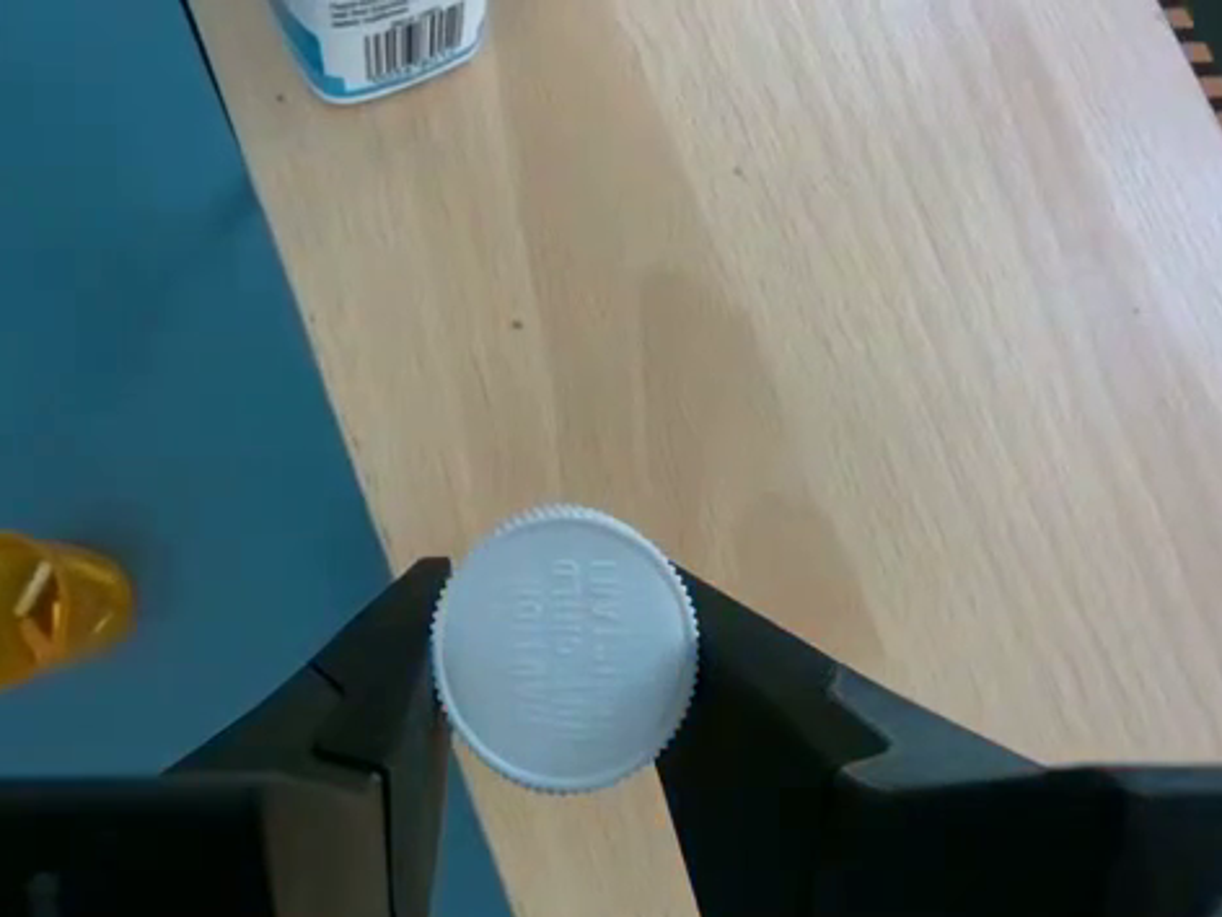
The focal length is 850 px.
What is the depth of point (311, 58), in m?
0.149
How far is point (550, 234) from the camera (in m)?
0.161
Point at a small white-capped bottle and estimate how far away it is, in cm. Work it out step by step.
Pixel: (565, 643)
Endpoints: (469, 554), (663, 748)
Span in pixels = sqrt((663 - 469)**2 + (748 - 554)**2) = 274 px
True span ~ 2.5 cm
Depth = focal length * true span / span in pixels = 850 * 2.5 / 274 = 7.8 cm
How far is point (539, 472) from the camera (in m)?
0.154
